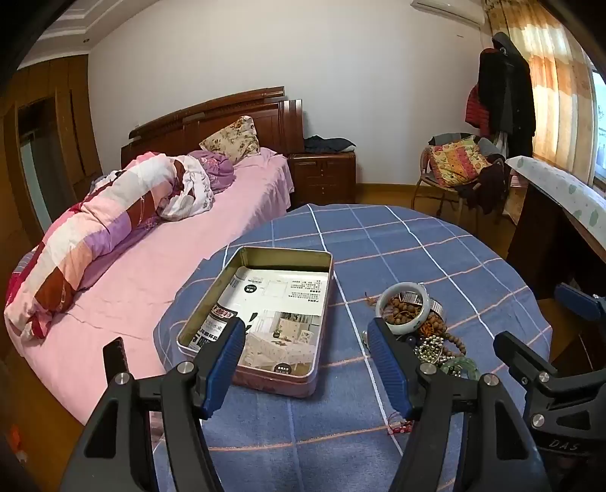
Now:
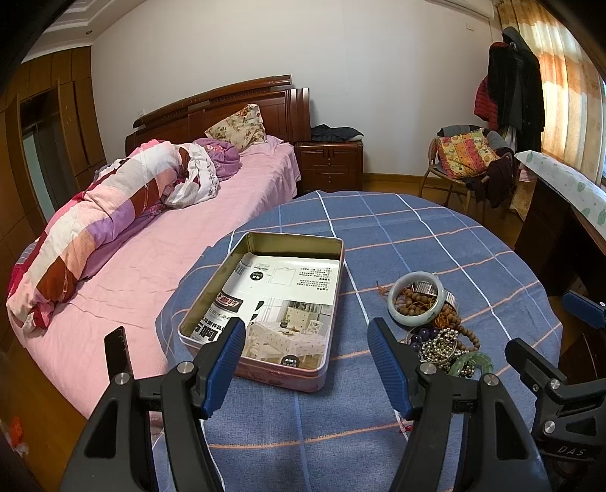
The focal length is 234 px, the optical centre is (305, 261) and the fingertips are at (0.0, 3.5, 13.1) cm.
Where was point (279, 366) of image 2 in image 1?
[272, 374]
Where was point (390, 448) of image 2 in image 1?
[378, 449]
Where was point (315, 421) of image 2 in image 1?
[307, 424]
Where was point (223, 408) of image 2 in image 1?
[221, 412]
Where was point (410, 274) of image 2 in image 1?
[397, 285]
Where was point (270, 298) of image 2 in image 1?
[263, 310]
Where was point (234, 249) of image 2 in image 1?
[228, 263]
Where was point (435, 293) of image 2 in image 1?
[421, 302]
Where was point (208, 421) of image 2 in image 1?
[207, 422]
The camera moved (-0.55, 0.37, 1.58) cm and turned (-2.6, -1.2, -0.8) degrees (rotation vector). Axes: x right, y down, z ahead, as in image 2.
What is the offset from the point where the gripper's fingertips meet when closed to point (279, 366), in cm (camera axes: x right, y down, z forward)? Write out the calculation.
In image 1: (272, 374)
Lens distortion: small
Corrected for the turn = (272, 374) rotated by (2.6, 1.2, 0.8) degrees = (276, 360)
Shift in y = 360 − 366 = -6 px, too small to triangulate
Depth by eye ≈ 17.6 cm
Right of the camera ≈ -2.1 cm
Down from the camera ≈ 8.6 cm
From the fingertips = (right, down, depth) − fingertips = (-2.1, 8.6, 17.6) − (0.0, 3.5, 13.1) = (-2.1, 5.1, 4.5) cm
If I closed now, would that point be between the fingertips? no
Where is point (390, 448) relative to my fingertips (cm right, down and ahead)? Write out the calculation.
In image 1: (378, 449)
Lens distortion: significant, but it mostly cancels in the depth
Corrected for the turn = (378, 449) rotated by (2.6, 1.2, 0.8) degrees = (378, 434)
Shift in y = 434 − 448 = -14 px
Pixels from centre = 434 − 261 = 173 px
Depth = (focal length × move down − pixels from centre × move ahead) / shift = (234 × 0.37 − 173 × 1.58) / (-14) = (86.58 − 273.34) / (-14) = -186.76 / (-14) = 13.3 cm
Right of the camera ≈ 6.9 cm
Down from the camera ≈ 15.0 cm
From the fingertips = (right, down, depth) − fingertips = (6.9, 15.0, 13.3) − (0.0, 3.5, 13.1) = (6.9, 11.5, 0.2) cm
If I closed now, would that point be between the fingertips? no
